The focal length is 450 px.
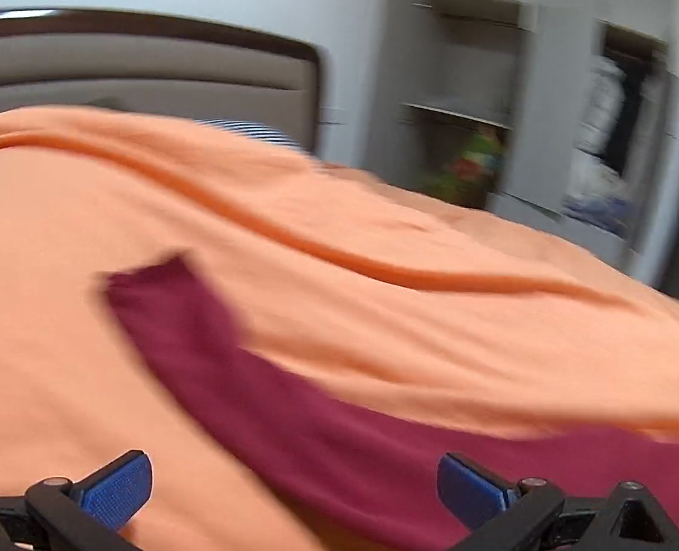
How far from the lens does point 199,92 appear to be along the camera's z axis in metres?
1.461

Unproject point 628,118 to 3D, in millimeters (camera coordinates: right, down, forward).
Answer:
(1750, -1016, 2220)

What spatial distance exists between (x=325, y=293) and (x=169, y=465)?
0.667 feet

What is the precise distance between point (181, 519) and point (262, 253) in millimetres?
250

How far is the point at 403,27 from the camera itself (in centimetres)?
261.2

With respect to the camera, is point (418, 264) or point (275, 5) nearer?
point (418, 264)

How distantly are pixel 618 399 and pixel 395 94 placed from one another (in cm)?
277.2

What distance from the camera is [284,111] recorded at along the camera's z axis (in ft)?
5.946

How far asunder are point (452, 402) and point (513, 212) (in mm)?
2596

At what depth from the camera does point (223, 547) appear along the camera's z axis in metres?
0.166

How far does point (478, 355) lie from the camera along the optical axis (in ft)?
1.184

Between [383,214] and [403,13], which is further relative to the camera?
[403,13]

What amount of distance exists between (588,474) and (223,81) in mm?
1658

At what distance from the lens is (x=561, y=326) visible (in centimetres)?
45.5

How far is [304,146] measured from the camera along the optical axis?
1957 mm

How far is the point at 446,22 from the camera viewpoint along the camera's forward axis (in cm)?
296.8

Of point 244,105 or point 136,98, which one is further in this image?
point 244,105

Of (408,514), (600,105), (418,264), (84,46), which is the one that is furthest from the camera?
(600,105)

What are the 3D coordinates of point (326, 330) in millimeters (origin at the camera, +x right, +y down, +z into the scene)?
(-9, 40, 332)

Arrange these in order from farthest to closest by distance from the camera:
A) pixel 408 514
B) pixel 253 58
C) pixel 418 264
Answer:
pixel 253 58 > pixel 418 264 > pixel 408 514

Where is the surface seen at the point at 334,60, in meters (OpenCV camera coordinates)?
(-0.002, -1.172, 2.260)

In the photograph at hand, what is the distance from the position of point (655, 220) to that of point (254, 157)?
2.419 metres

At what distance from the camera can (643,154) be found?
2.190 metres
